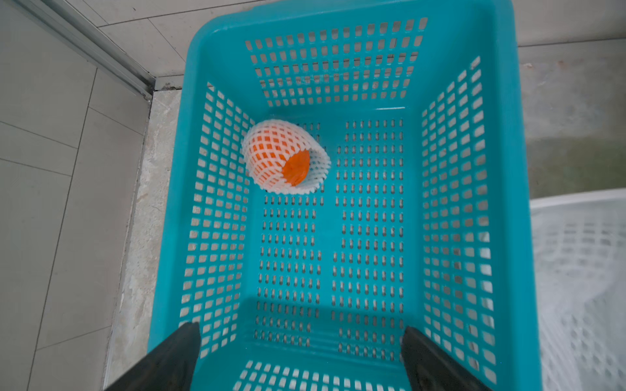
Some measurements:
Along the gripper's forward direction, how far do the fingertips have left to the blue basket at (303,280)? Roughly is fine.
13 cm
